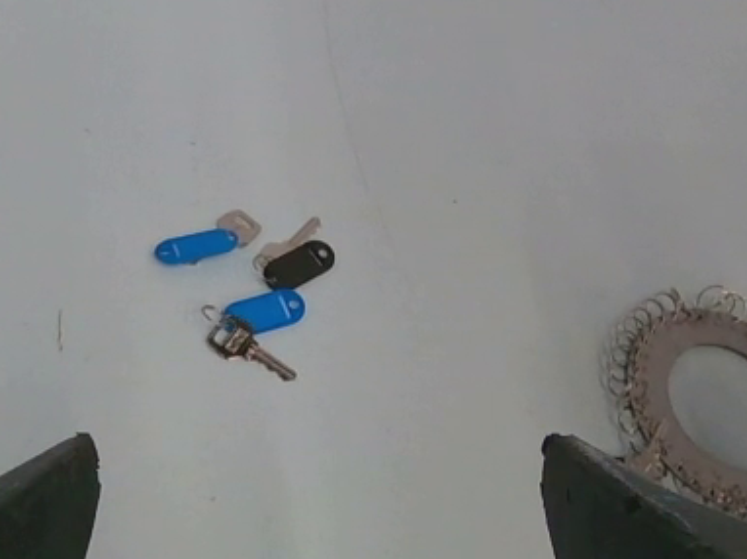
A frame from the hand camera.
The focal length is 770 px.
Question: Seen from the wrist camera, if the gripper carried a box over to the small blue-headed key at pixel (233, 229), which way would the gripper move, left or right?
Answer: Left

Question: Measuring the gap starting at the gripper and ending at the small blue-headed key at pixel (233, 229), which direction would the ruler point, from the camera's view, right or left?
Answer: Left

